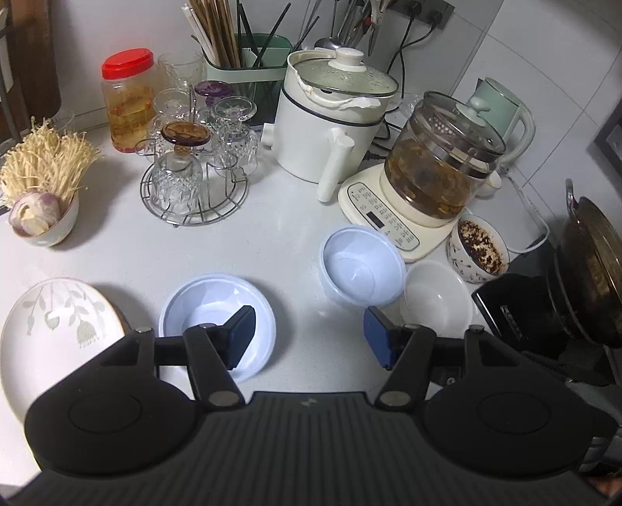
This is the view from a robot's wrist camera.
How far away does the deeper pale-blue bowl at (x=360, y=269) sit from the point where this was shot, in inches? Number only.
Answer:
16.1
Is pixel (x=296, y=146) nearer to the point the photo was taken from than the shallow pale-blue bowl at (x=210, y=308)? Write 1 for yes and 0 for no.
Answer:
0
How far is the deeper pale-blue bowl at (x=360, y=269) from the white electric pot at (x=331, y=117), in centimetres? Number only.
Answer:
21.6
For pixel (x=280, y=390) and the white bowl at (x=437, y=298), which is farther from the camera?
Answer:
white bowl at (x=437, y=298)
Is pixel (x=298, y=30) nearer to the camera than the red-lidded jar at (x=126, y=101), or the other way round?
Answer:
red-lidded jar at (x=126, y=101)
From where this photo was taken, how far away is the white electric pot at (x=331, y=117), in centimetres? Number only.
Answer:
37.2
